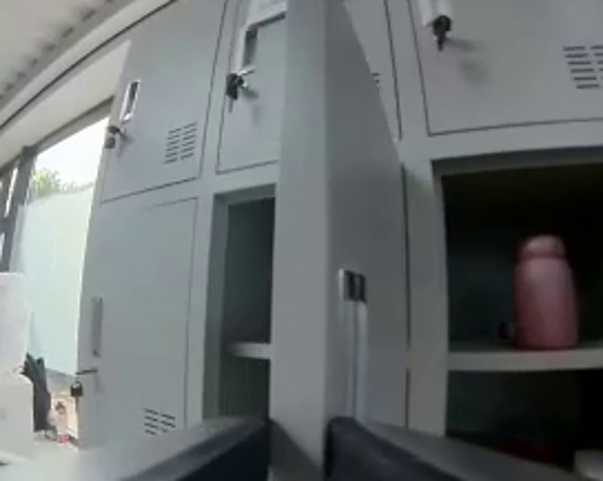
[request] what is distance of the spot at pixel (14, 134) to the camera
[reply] 228.3 centimetres
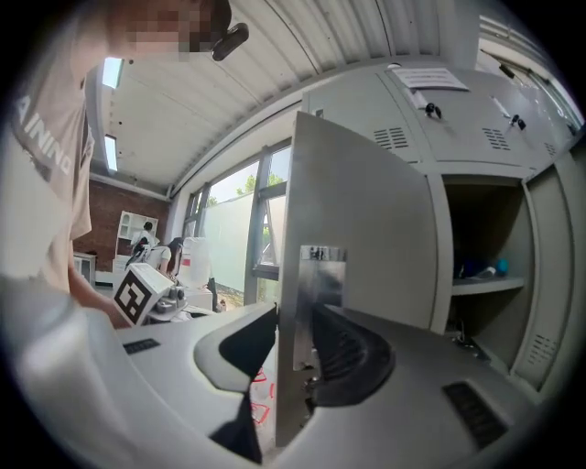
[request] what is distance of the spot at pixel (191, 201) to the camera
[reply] 284.9 centimetres
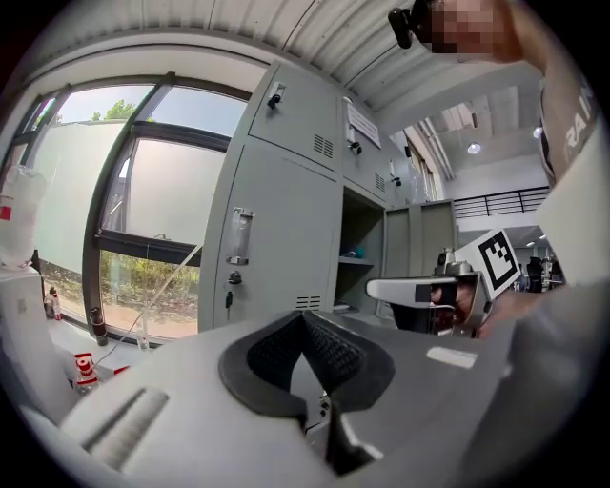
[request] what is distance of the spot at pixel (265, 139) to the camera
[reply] 29.5 centimetres
